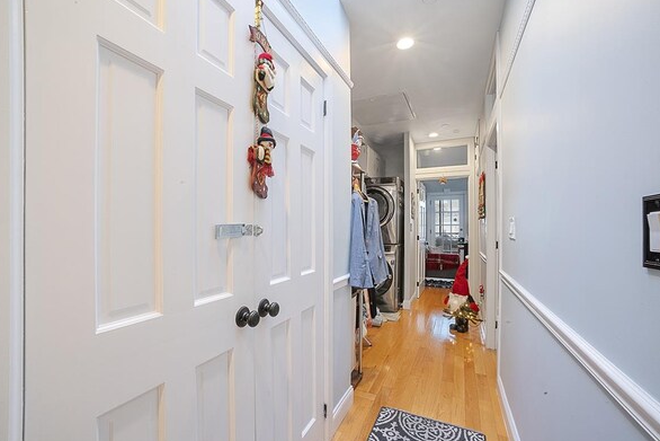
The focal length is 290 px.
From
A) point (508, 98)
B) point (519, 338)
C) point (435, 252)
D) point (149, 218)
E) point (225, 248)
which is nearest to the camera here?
point (149, 218)

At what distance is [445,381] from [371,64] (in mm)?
2793

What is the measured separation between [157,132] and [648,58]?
105 cm

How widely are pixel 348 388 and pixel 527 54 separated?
2167 mm

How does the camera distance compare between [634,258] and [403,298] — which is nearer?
[634,258]

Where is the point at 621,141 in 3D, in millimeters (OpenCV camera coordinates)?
(637, -172, 651)

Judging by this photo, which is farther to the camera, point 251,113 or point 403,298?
point 403,298

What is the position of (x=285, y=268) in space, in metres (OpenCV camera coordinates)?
(-0.20, 0.22, 1.27)

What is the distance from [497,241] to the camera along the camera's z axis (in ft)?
8.50

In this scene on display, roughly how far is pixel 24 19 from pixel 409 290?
4.52 metres

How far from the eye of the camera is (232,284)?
3.15ft

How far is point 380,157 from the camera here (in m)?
5.18

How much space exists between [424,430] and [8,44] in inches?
90.0

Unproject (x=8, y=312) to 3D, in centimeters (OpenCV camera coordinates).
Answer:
(-53, 15, 46)

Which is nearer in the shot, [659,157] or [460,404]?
[659,157]

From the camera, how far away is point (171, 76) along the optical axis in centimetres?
76

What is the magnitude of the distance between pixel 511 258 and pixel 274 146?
5.21 feet

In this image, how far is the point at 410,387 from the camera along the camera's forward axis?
222 centimetres

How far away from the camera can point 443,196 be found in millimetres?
8326

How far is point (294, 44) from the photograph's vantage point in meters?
1.34

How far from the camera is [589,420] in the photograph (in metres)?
0.79

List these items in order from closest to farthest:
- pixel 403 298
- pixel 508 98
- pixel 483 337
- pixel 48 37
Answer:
pixel 48 37, pixel 508 98, pixel 483 337, pixel 403 298

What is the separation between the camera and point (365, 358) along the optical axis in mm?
2765
